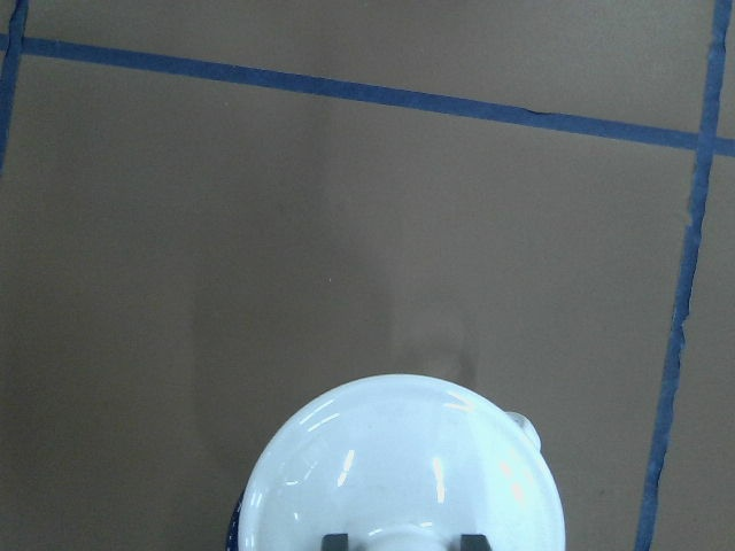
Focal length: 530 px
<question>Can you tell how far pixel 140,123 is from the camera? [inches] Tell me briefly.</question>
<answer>It's 12.0 inches away.</answer>
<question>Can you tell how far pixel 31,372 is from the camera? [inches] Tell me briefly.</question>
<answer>It's 11.9 inches away.</answer>
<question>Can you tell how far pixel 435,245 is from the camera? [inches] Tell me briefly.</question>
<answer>It's 11.9 inches away.</answer>
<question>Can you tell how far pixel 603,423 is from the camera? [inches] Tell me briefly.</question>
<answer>It's 11.9 inches away.</answer>
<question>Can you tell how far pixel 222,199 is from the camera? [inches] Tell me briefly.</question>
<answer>It's 12.0 inches away.</answer>
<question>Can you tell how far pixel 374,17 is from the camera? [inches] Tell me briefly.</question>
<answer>It's 11.9 inches away.</answer>
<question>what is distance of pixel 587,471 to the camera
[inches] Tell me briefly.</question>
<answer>Close to 11.9 inches.</answer>
